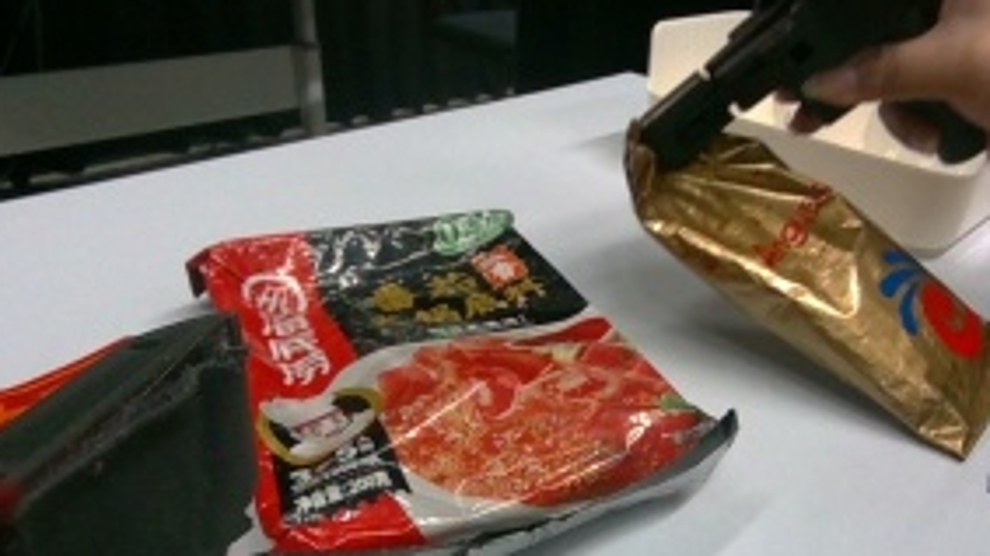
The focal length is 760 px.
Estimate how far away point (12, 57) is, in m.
1.639
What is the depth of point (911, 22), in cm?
27.9
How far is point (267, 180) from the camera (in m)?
0.474
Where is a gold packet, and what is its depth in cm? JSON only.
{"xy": [760, 229], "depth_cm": 32.0}
